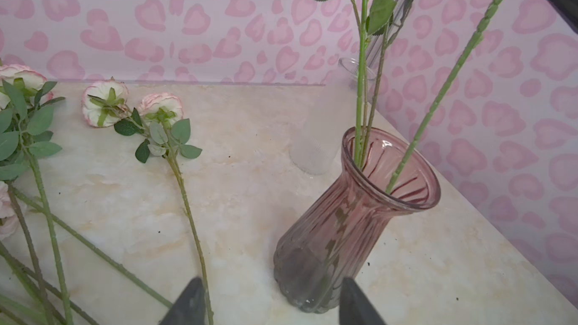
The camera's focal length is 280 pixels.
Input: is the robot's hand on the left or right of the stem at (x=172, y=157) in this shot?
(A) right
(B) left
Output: A
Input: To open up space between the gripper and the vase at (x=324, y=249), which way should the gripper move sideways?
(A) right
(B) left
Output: B
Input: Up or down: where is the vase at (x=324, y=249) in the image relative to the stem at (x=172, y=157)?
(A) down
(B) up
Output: A
